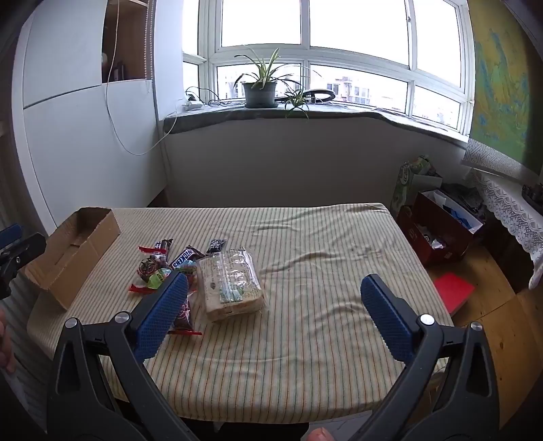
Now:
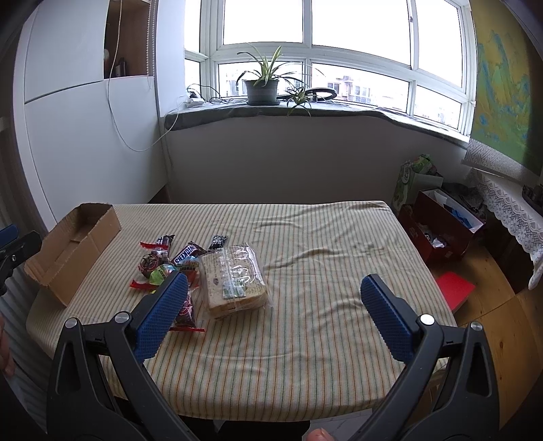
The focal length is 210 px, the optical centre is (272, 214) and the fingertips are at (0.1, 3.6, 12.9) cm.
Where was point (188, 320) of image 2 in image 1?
[185, 323]
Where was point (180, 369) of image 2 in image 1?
[178, 372]
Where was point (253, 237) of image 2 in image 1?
[250, 241]
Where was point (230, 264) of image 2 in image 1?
[227, 269]
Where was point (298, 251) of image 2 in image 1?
[295, 254]
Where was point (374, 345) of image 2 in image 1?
[370, 348]
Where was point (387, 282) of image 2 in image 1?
[386, 283]
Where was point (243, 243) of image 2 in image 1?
[240, 247]
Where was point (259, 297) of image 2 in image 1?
[255, 301]
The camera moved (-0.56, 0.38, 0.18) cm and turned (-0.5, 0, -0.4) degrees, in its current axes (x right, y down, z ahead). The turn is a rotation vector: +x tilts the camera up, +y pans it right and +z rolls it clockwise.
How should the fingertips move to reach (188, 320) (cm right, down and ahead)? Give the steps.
Same point in image 1: (185, 323)
Lens distortion: too large to triangulate
Depth ≈ 21.6 cm
Right of the camera ≈ -10.2 cm
Down from the camera ≈ 12.8 cm
Offset = (right, down, depth) - fingertips = (-10.2, 12.8, 21.6) - (0.1, 3.6, 12.9) = (-10.3, 9.2, 8.7) cm
If I closed now, would that point be between the fingertips? no
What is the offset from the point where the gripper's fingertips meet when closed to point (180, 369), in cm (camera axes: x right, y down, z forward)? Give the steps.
Same point in image 1: (178, 372)
Lens distortion: too large to triangulate
Depth ≈ 17.9 cm
Right of the camera ≈ -11.0 cm
Down from the camera ≈ 18.4 cm
Offset = (right, down, depth) - fingertips = (-11.0, 18.4, 17.9) - (0.1, 3.6, 12.9) = (-11.1, 14.8, 5.0) cm
If I closed now, would that point be between the fingertips? no
